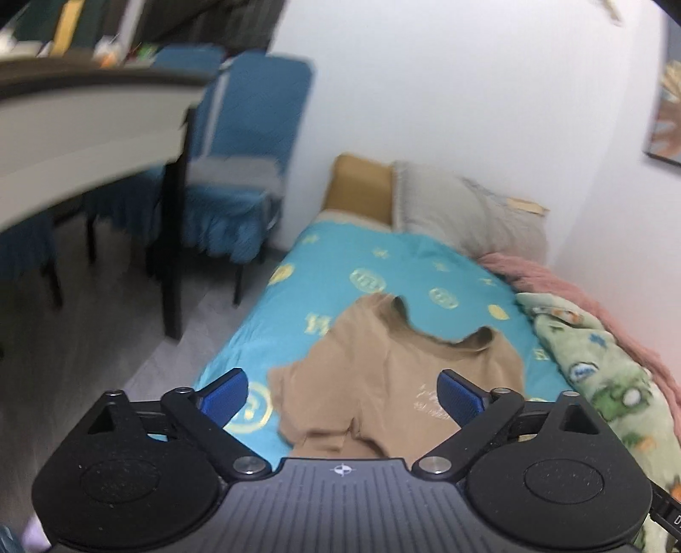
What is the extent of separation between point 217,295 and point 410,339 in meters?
0.83

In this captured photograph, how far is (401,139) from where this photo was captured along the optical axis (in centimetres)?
112.2

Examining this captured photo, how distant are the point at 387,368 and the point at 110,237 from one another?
140.4 cm

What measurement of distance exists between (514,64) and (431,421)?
134.7 centimetres

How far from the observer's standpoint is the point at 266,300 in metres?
0.58

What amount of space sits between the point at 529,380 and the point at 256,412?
580 mm

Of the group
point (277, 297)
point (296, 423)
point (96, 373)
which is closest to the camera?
point (296, 423)

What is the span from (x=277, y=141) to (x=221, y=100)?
1.020 feet

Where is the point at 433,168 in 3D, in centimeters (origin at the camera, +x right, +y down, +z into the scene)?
(32.9, -47.3, 106.4)

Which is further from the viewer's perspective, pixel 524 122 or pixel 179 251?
pixel 524 122

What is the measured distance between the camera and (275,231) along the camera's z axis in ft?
4.50

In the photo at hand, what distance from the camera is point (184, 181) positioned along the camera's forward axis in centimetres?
63.0

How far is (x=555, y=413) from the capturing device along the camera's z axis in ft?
0.24

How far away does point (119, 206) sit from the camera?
86.7 centimetres

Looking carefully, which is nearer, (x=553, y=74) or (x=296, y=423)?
(x=296, y=423)

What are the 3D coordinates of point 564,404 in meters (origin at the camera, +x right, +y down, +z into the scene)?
(0.069, 0.033, 0.078)

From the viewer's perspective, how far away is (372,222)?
1.05m

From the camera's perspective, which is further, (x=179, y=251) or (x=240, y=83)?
(x=240, y=83)

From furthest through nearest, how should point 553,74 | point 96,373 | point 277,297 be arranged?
point 553,74
point 96,373
point 277,297

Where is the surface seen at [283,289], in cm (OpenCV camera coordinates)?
(-11.6, -1.7, 60.9)

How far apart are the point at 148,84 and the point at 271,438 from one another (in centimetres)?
54.8

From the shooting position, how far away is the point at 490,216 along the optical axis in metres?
1.04

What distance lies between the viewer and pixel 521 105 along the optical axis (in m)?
0.97
